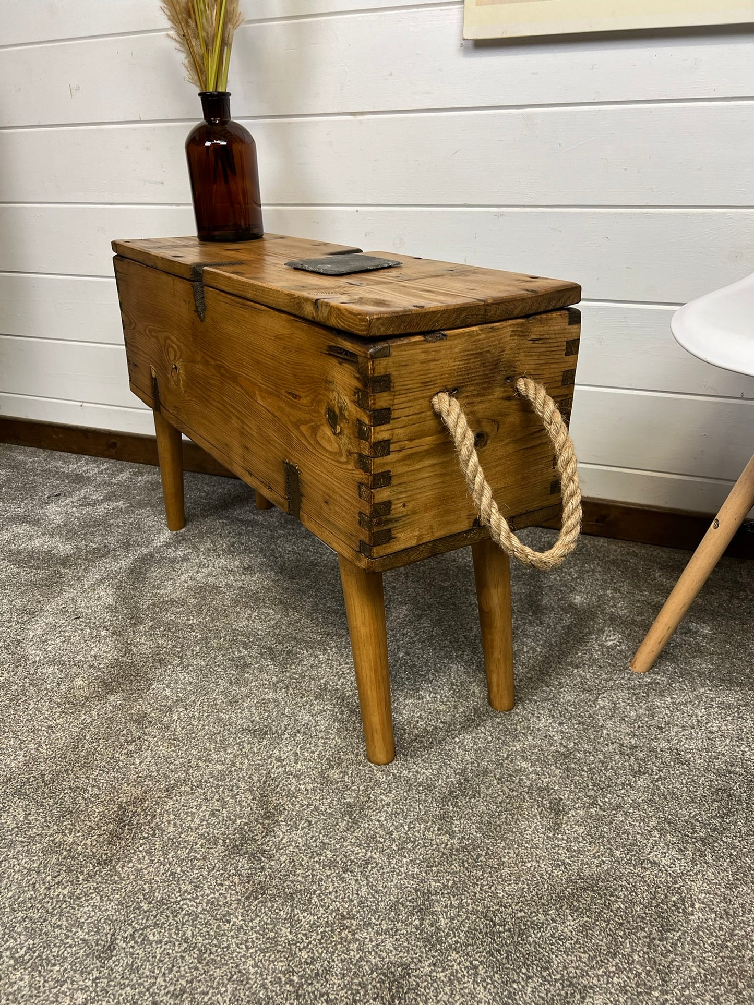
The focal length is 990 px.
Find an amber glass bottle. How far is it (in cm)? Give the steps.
Pixel: (222, 173)
Edge pixels: (212, 91), (232, 239)
Size in the image = sqrt((232 - 212)^2 + (239 - 91)^2) = 149 px
Real size: about 19.9 cm
Distance = focal length * real size / size in the image = 990 * 19.9 / 149 = 132.2 cm
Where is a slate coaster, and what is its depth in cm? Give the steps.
Pixel: (343, 264)
Edge pixels: (287, 264), (402, 262)
Size in the image = sqrt((402 - 287)^2 + (264 - 262)^2) = 115 px
Real size: about 12.6 cm
Distance = focal length * real size / size in the image = 990 * 12.6 / 115 = 108.5 cm
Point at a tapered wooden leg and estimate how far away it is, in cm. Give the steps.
Pixel: (369, 656)
Edge pixels: (357, 566), (383, 763)
Size in the image = sqrt((383 - 357)^2 + (763 - 566)^2) = 199 px
Real size: about 19.9 cm
Distance = focal length * real size / size in the image = 990 * 19.9 / 199 = 99.0 cm
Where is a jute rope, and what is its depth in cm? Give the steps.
Pixel: (485, 489)
Edge pixels: (444, 391), (559, 564)
Size in the image = sqrt((559 - 444)^2 + (564 - 391)^2) = 208 px
Real size: about 18.8 cm
Distance = focal length * real size / size in the image = 990 * 18.8 / 208 = 89.5 cm
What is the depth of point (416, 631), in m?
1.240
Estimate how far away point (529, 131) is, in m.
1.322
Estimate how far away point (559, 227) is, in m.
1.358
